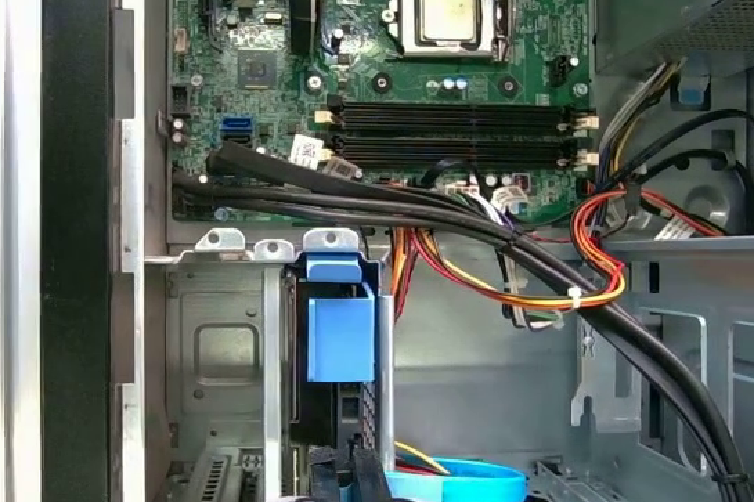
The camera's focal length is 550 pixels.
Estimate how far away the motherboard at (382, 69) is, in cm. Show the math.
Physical span ≈ 24.5 cm
Edge pixels: (169, 69), (588, 69)
Apparent span = 588 − 169 = 419 px
Distance from the camera = focal length × physical span ÷ apparent span = 550 × 24.5 ÷ 419 = 32.2 cm
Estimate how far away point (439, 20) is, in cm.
31.1
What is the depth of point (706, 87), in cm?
33.4
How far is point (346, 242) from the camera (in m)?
0.170
